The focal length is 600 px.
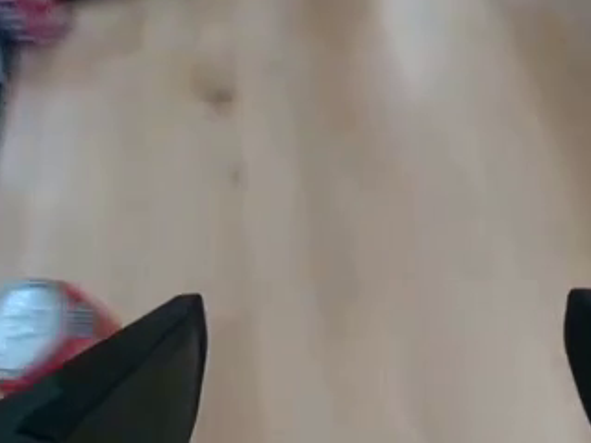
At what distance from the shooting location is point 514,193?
1.405ft

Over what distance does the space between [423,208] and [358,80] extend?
0.471ft

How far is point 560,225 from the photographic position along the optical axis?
1.339 ft

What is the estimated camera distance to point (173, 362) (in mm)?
87

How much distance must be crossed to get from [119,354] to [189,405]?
21mm

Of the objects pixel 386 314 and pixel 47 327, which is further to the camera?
pixel 386 314

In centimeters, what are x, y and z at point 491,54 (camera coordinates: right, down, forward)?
(16.6, -14.1, 50.2)

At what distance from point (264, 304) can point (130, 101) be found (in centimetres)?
25.6

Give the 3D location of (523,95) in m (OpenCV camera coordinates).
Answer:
(0.182, -0.101, 0.473)

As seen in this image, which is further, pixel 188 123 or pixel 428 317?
pixel 188 123

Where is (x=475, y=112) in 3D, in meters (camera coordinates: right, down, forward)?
(0.143, -0.087, 0.474)

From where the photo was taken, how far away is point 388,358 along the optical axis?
387mm

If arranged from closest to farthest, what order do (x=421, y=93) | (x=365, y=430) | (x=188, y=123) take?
(x=365, y=430) → (x=421, y=93) → (x=188, y=123)

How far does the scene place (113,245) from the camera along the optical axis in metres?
0.48

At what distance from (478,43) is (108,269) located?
0.36m

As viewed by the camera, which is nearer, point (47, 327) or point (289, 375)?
point (47, 327)

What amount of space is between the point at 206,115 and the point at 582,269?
330mm

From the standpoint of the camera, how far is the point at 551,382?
1.166 ft

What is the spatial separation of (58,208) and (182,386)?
46.5cm

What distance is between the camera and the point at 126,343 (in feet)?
0.28

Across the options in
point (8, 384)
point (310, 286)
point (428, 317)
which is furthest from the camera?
point (310, 286)

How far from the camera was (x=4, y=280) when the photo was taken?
49.2cm

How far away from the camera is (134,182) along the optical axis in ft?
1.69
